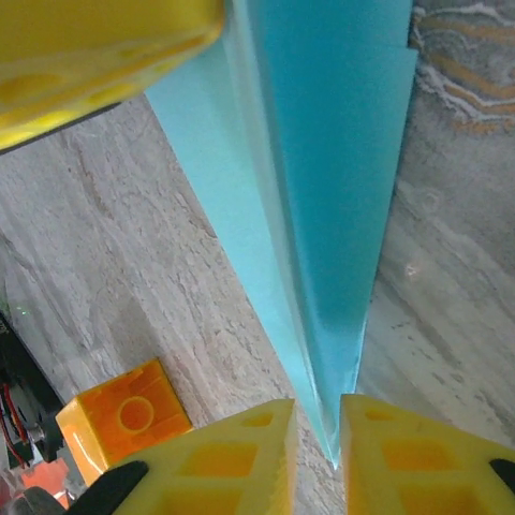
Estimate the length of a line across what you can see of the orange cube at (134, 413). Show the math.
Actual size: about 4.5 cm
Edge pixels: (68, 447), (174, 394)
Size in pixels = sqrt((174 - 68)^2 + (447 - 394)^2) = 119 px
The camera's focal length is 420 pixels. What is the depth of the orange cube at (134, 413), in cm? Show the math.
Distance from the camera = focal length * actual size / size in pixels = 420 * 4.5 / 119 = 15.9 cm
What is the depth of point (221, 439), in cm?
7.1
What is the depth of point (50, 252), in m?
0.214
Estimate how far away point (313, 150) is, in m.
0.081
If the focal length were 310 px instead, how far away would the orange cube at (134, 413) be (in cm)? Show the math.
Distance from the camera = focal length * actual size / size in pixels = 310 * 4.5 / 119 = 11.7 cm
